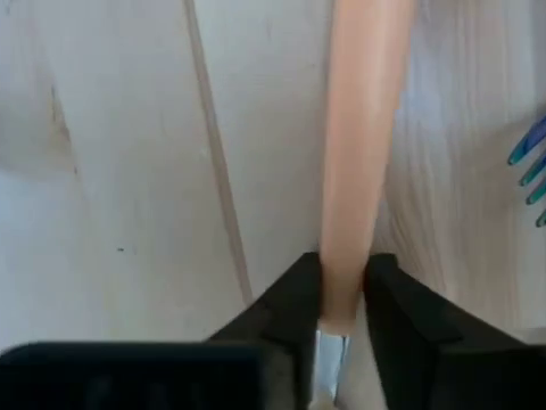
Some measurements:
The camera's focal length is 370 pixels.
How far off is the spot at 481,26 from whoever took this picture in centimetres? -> It's about 8.8 centimetres away.
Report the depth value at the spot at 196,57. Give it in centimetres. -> 9.6 centimetres.
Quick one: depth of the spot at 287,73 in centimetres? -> Close to 8.9 centimetres.
